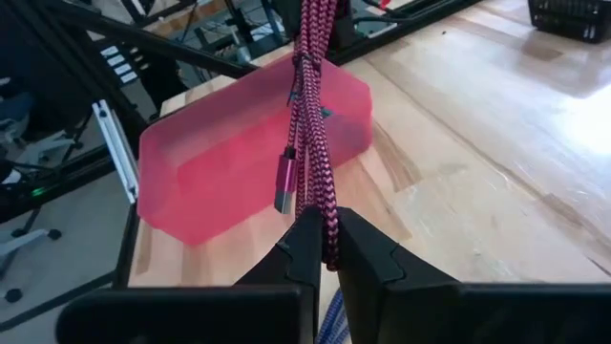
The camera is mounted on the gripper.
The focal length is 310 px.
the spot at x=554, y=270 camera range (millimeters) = 194
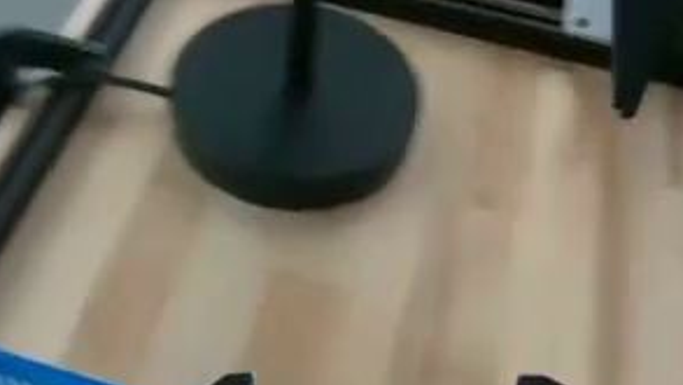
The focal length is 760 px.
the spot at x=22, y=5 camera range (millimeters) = 1763
